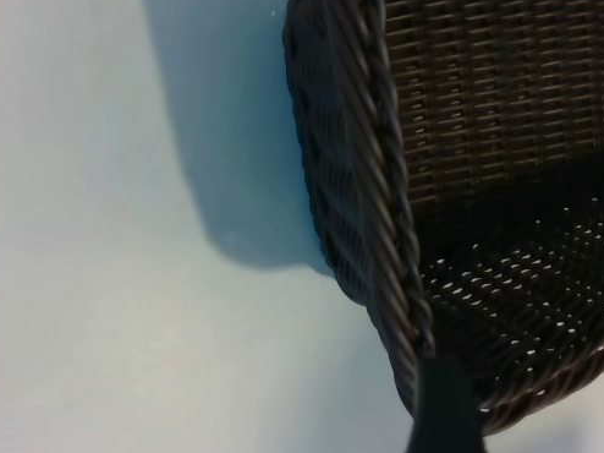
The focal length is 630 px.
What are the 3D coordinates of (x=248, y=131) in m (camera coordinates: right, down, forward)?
(-0.025, -0.045, 0.298)

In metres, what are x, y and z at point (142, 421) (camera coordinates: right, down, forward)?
(-0.075, 0.092, 0.310)

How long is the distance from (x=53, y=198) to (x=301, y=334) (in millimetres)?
146

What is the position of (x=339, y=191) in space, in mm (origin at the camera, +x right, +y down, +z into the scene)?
(16, -15, 267)

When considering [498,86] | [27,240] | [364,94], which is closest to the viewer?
[364,94]

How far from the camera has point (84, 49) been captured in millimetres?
254

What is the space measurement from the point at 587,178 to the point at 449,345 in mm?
172

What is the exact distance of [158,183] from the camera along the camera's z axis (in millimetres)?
283

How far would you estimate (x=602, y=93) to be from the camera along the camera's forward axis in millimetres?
376

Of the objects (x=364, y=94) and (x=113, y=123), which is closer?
(x=364, y=94)

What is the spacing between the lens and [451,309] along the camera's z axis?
1.011 feet

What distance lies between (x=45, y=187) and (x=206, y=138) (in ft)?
0.229

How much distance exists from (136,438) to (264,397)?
0.218ft

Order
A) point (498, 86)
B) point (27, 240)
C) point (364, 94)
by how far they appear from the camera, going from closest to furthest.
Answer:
1. point (364, 94)
2. point (27, 240)
3. point (498, 86)

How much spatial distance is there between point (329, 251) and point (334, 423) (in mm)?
113

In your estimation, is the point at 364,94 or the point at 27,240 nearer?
the point at 364,94

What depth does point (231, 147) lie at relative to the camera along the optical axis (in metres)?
0.296

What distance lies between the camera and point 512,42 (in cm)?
33.7

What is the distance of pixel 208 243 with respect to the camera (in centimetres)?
30.2

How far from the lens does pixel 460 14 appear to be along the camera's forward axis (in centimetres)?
31.7

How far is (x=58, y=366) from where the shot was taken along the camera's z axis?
0.930ft

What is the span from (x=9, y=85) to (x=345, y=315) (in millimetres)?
203
